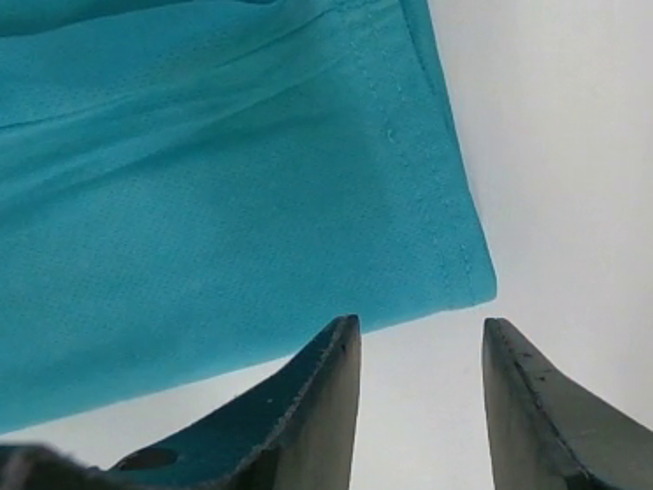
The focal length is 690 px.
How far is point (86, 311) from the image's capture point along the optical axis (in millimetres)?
224

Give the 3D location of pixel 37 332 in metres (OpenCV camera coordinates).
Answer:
(-0.089, 0.027, 0.226)

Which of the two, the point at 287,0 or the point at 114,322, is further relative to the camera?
the point at 114,322

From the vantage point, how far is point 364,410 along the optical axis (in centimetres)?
25.9

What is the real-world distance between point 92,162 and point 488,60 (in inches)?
4.69

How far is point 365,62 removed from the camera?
187 millimetres

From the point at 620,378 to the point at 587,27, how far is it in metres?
0.135

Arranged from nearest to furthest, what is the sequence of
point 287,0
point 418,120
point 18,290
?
point 287,0 < point 418,120 < point 18,290

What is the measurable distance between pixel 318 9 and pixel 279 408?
11.6cm

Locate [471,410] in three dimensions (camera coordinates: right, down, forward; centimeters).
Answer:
(5.8, 6.6, 26.5)

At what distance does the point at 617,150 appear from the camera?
21.4 cm

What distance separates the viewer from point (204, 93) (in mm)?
189

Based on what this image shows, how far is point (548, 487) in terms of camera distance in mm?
67

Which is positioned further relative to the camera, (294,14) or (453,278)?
(453,278)

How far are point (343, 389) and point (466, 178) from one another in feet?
0.387

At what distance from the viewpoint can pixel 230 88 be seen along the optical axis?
0.619 ft

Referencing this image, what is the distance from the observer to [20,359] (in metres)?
0.228

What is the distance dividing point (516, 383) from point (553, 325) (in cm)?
15.4

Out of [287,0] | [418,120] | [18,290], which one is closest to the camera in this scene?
[287,0]

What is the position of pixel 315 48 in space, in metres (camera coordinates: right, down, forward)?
(-0.003, -0.052, 0.183)

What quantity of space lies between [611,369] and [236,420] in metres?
0.202

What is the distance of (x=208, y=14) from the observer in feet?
0.572
